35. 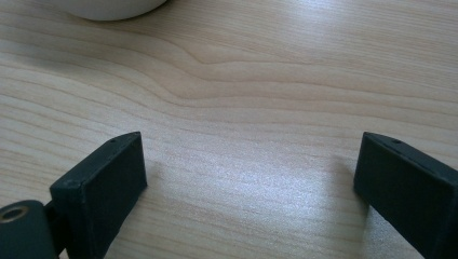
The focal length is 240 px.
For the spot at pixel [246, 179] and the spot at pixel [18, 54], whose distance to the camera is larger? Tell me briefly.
the spot at pixel [18, 54]
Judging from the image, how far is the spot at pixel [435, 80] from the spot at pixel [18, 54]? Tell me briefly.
Roughly 23.1 cm in a straight line.
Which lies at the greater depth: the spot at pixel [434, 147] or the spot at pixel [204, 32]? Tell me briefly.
Probably the spot at pixel [204, 32].
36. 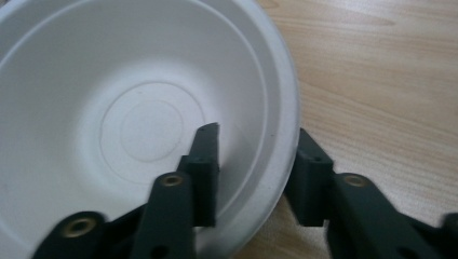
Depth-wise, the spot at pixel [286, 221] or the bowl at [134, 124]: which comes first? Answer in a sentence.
The spot at pixel [286, 221] sits closer.
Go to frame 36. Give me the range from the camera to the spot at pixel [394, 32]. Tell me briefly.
Close to 14.0 cm.
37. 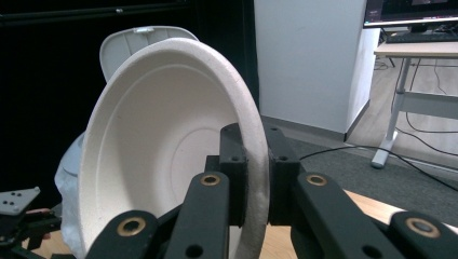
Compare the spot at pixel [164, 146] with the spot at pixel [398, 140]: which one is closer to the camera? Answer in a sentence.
That's the spot at pixel [164, 146].
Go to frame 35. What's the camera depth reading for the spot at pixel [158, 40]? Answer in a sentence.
It's roughly 13.8 cm from the lens.
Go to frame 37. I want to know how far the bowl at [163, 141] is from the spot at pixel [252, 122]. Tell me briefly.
About 12.7 cm apart.
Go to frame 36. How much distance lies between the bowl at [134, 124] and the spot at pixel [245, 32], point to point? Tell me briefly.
Somewhere around 7.7 cm.
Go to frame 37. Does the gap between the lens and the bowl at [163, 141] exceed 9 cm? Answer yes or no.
yes
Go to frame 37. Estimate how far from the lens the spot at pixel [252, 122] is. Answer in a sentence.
I'd say 8.6 cm.
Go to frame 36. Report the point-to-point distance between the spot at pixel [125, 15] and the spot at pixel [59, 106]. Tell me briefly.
Roughly 5.5 cm in a straight line.
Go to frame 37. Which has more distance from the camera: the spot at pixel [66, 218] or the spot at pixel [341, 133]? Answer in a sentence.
I'd go with the spot at pixel [341, 133].
